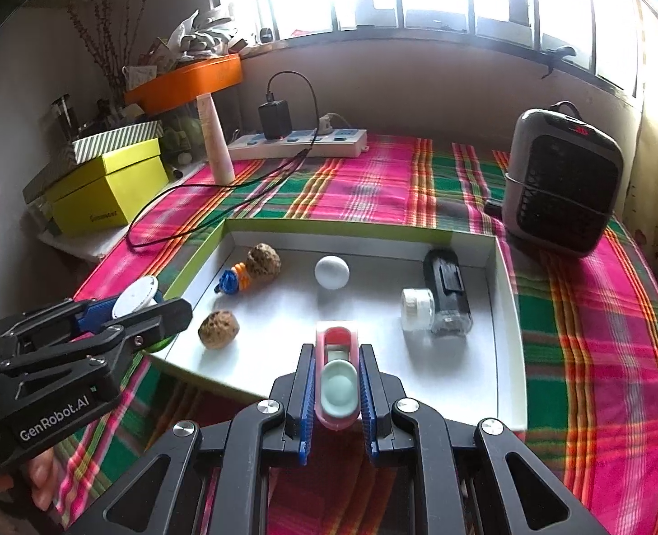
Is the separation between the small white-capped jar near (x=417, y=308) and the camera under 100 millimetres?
no
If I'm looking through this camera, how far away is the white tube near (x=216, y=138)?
343 millimetres
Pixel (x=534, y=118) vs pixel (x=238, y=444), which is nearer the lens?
pixel (x=238, y=444)
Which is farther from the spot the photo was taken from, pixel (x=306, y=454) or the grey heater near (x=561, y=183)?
the grey heater near (x=561, y=183)
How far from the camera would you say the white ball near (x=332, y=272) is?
202 millimetres
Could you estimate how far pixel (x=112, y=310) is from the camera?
124 millimetres
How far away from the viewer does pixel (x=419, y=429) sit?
65 millimetres
